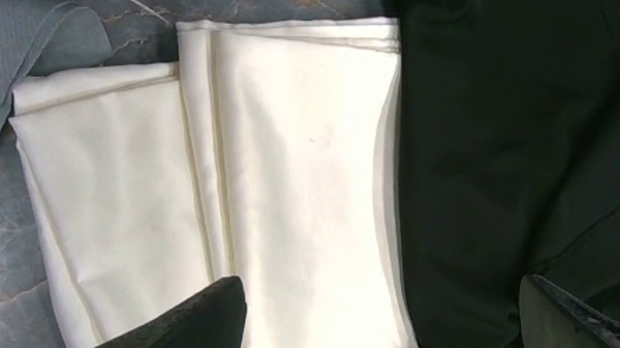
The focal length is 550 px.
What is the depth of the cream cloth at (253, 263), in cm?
28.1
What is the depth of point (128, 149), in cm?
24.4
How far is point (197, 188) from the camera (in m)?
0.266
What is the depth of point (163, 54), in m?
0.267
